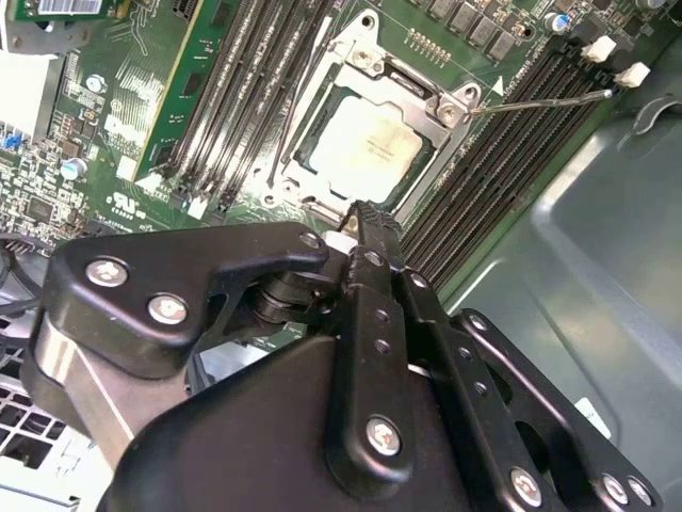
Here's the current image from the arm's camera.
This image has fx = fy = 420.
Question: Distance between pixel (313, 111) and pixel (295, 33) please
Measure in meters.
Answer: Roughly 0.033 m

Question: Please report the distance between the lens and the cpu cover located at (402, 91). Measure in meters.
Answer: Roughly 0.187 m

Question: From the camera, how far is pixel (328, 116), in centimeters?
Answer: Roughly 19.3 cm

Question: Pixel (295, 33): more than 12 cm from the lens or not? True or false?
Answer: True

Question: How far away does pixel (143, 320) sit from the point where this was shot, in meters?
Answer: Roughly 0.064 m

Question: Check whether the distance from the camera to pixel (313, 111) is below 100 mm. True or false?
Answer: False

